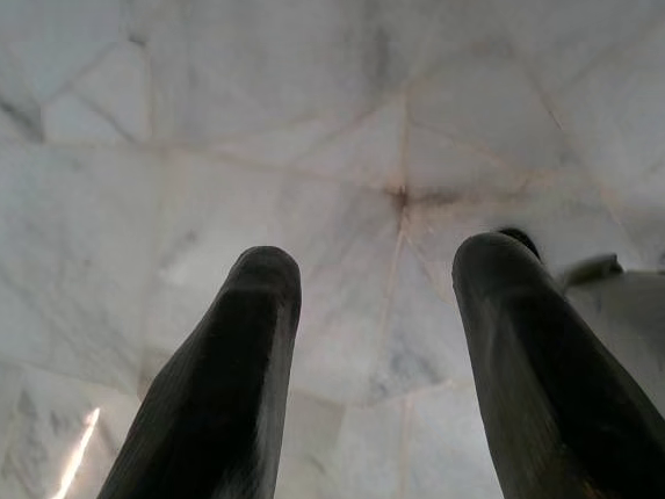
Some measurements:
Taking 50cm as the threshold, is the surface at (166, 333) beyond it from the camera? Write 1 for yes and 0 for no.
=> 1
